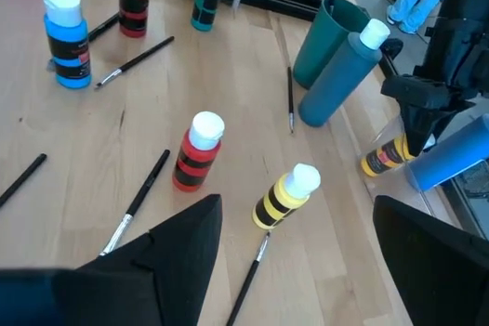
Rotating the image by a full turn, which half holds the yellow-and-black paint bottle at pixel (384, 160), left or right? right
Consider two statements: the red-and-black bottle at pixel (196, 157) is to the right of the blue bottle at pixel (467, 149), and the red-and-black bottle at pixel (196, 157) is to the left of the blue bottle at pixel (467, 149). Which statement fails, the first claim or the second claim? the first claim
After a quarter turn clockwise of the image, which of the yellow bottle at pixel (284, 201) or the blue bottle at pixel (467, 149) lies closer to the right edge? the blue bottle
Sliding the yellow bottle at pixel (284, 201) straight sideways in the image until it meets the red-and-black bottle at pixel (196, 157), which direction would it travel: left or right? left
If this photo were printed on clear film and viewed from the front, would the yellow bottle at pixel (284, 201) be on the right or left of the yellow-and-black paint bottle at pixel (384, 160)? left
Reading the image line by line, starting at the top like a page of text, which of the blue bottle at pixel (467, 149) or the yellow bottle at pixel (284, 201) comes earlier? the blue bottle
